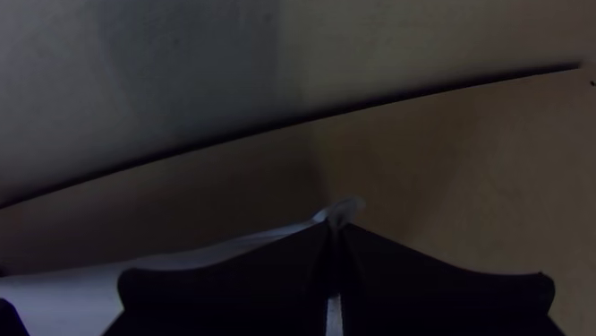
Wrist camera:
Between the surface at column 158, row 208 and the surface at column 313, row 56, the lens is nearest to the surface at column 313, row 56.
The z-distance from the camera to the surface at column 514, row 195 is 17.5cm.
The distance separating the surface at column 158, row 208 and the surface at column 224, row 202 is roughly 5.7cm.
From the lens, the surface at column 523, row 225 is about 16.7cm away.
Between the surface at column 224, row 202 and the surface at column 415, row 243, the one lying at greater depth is the surface at column 224, row 202.
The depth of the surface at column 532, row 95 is 19.5cm.
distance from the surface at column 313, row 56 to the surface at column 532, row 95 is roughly 18.5cm
